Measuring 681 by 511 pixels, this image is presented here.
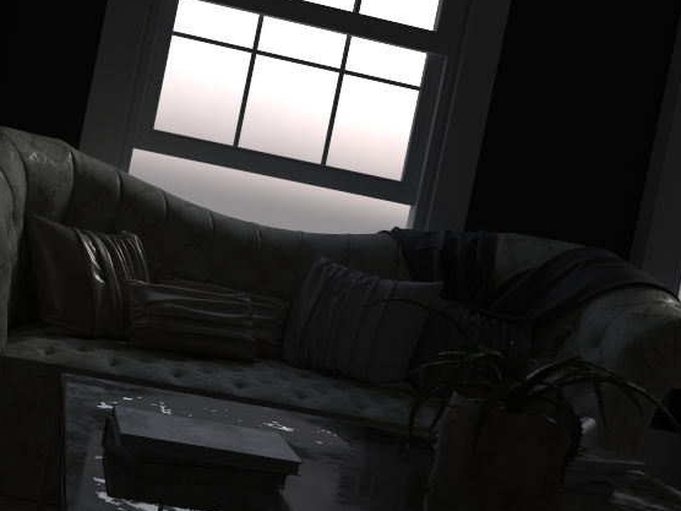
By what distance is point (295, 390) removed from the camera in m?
3.67

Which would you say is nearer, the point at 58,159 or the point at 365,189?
the point at 58,159

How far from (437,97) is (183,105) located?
3.96 feet

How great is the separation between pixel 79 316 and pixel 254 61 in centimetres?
176

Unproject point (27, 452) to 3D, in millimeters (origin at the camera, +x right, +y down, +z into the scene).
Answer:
(-966, 611, 3295)

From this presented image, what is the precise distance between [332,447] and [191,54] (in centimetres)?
308

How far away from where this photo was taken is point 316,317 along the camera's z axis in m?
4.22

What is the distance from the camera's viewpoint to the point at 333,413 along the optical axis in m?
3.55

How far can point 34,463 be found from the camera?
10.8ft

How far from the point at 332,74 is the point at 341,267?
1176 millimetres

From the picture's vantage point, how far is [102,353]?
138 inches

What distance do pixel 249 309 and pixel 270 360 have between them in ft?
0.76

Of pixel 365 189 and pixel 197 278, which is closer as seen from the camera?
pixel 197 278

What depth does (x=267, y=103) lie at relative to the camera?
5.04 m

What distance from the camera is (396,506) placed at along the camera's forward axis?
6.12ft

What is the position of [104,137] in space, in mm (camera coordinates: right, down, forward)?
(-1050, -525, 4759)

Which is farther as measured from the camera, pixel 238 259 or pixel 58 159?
pixel 238 259

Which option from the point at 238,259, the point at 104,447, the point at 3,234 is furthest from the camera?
the point at 238,259

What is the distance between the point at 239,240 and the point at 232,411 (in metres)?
2.09

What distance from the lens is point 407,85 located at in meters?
5.20

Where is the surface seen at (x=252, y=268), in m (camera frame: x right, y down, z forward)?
(-0.36, 0.05, 4.41)

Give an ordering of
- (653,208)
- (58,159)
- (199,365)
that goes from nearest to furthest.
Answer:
(199,365), (58,159), (653,208)

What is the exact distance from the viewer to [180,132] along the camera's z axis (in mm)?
4953
